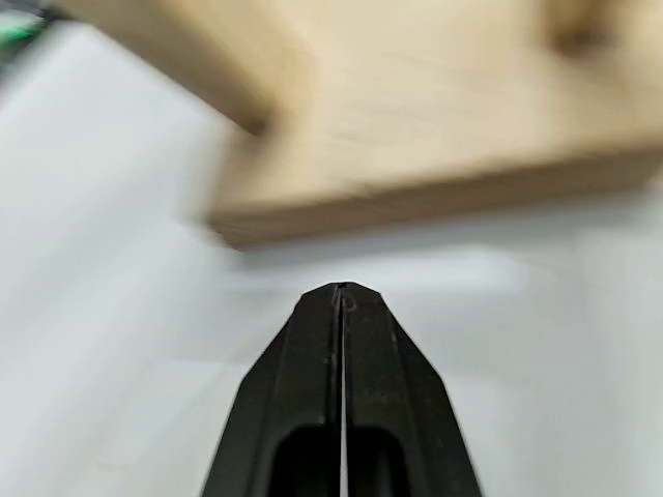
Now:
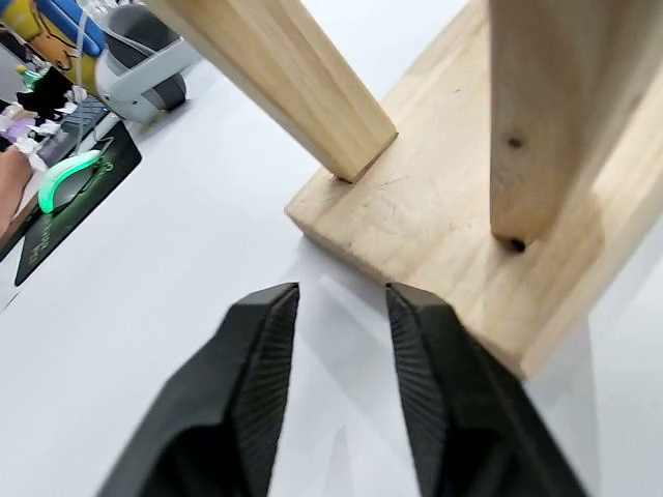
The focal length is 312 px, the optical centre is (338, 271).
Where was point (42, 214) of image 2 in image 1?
out of view
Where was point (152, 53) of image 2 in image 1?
out of view
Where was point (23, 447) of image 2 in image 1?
out of view
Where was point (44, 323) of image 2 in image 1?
out of view
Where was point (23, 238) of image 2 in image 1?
out of view
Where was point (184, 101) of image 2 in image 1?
out of view
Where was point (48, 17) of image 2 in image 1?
out of view
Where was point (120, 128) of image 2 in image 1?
out of view
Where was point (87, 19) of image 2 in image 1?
out of view
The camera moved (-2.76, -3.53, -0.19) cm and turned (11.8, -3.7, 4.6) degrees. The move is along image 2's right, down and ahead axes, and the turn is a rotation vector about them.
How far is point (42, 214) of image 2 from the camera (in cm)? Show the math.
Match in image 1: out of view, so can't triangulate
Depth by eye ~ 52.9 cm
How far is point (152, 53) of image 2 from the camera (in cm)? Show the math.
Match in image 1: out of view, so can't triangulate
Depth by eye ~ 40.1 cm
